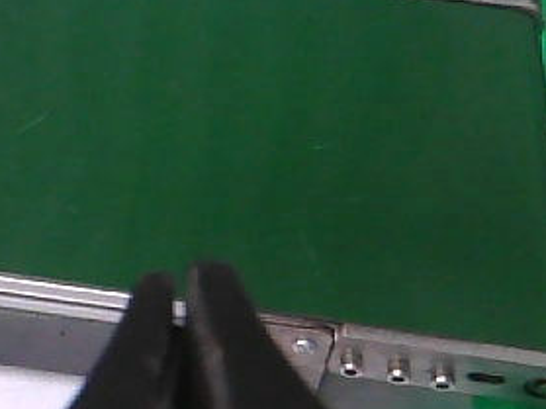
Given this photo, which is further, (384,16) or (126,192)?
(384,16)

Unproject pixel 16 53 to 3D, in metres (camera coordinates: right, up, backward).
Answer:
(-0.096, 0.056, -0.353)

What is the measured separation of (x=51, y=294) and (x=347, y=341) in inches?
3.69

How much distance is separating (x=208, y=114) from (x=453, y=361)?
117 mm

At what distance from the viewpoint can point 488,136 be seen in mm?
359

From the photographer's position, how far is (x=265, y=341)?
0.10m

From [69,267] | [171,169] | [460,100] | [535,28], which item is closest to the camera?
[69,267]

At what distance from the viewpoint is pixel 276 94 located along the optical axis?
358 mm

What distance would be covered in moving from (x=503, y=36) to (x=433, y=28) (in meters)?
0.03

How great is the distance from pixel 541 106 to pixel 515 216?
53 millimetres

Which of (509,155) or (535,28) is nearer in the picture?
(509,155)

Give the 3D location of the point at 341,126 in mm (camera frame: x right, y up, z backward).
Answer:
(25, 28, -354)

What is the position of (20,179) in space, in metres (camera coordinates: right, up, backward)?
(-0.086, 0.008, -0.325)

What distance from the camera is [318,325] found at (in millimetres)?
311

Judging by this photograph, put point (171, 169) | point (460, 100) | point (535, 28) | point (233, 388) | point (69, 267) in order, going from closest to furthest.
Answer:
point (233, 388)
point (69, 267)
point (171, 169)
point (460, 100)
point (535, 28)

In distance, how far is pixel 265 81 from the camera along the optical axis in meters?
0.36

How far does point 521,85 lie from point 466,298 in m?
0.10

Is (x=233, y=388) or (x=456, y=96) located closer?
(x=233, y=388)

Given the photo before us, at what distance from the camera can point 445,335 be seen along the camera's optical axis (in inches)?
12.34

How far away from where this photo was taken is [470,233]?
1.099 feet

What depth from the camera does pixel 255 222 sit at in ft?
1.07

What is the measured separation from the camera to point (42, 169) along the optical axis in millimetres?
328

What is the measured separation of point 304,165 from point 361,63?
0.177 ft
